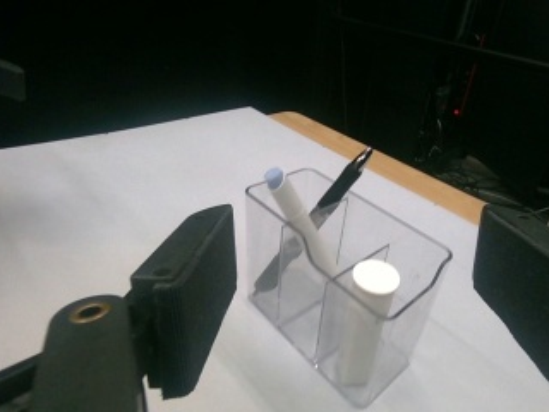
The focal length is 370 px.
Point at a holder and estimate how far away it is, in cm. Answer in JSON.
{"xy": [306, 297], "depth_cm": 23.3}
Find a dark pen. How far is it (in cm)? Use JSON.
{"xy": [266, 282], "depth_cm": 26.6}
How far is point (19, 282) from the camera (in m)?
0.289
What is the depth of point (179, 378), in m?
0.067
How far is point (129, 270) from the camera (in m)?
0.314
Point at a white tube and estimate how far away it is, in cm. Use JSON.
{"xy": [374, 273], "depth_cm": 21.7}
